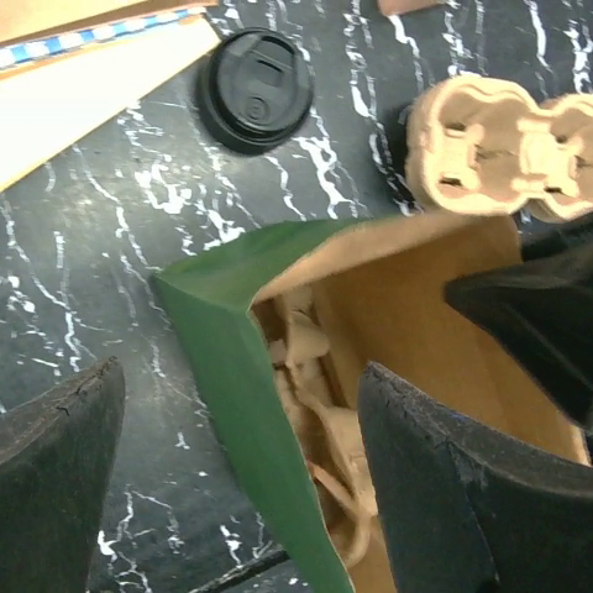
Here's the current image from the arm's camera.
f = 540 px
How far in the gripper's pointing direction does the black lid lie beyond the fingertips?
294 mm.

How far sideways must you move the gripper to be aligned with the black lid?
8 mm to the right.

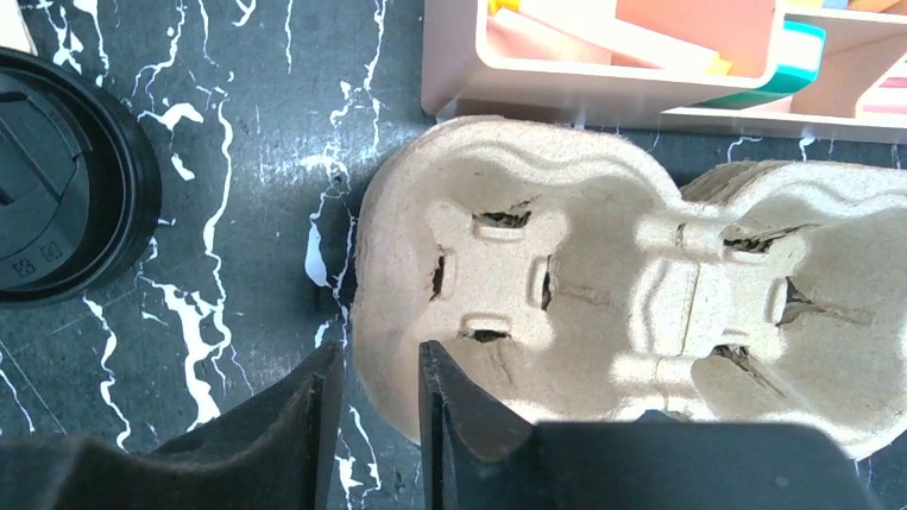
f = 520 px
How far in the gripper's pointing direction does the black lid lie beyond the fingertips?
53 mm.

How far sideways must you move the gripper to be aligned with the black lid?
117 mm to the left.

